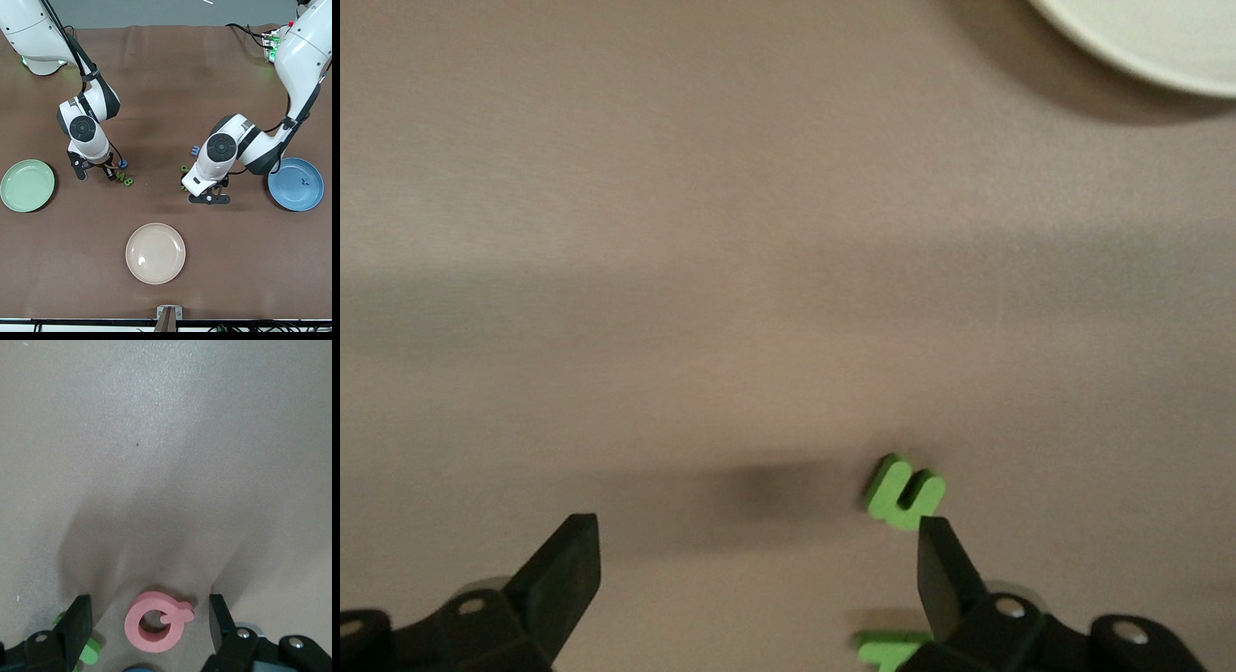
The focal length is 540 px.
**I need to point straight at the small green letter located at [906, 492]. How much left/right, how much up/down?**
Jog 0.053 m to the right and 0.002 m up.

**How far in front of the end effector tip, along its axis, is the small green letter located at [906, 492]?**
Approximately 0.041 m.

